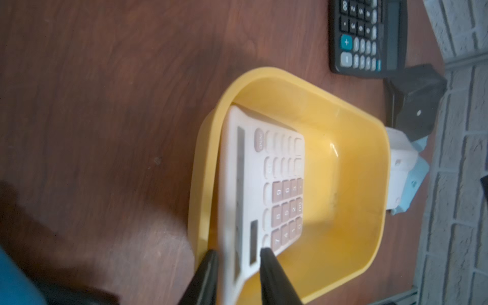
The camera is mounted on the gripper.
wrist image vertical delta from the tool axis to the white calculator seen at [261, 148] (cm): up by 4.0
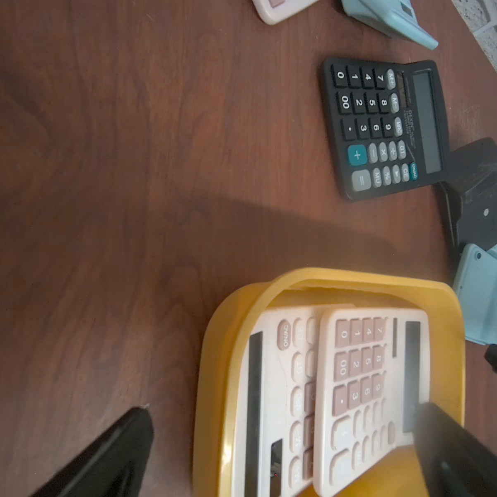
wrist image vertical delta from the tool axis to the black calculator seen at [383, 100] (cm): up by 9.2
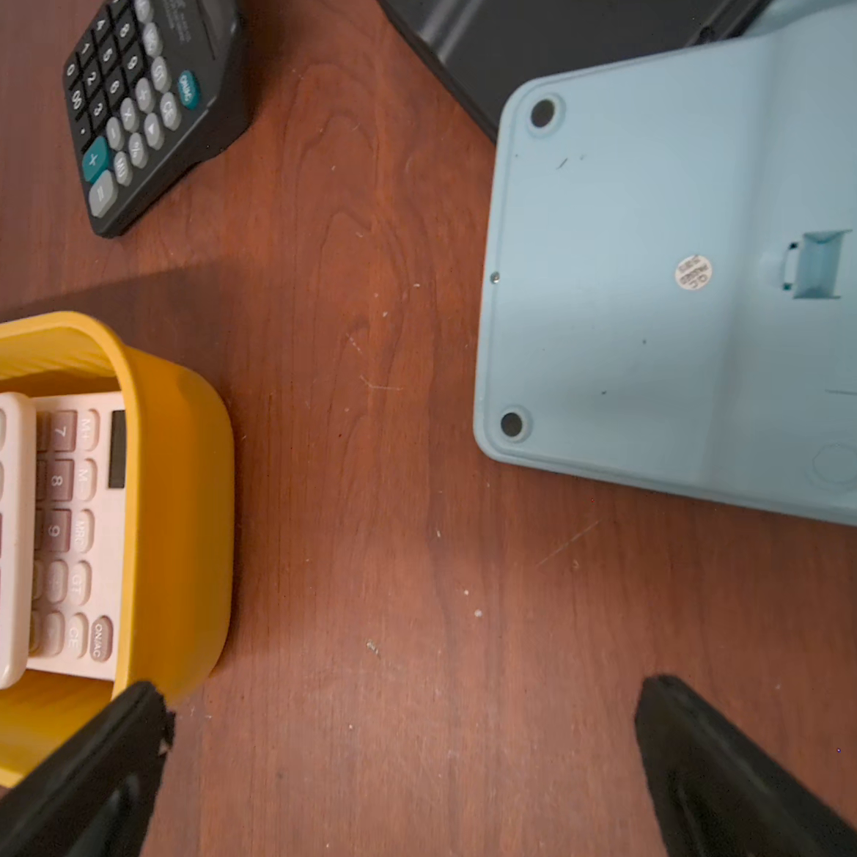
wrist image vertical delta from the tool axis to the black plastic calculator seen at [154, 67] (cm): up by 12.7
